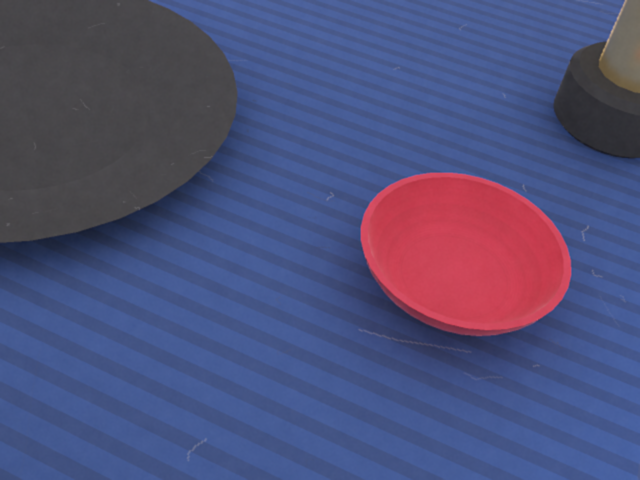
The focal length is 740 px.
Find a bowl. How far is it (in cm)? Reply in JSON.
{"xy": [464, 253], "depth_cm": 33.9}
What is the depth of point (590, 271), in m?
0.345
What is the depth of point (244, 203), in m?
0.352
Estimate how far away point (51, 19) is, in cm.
42.2
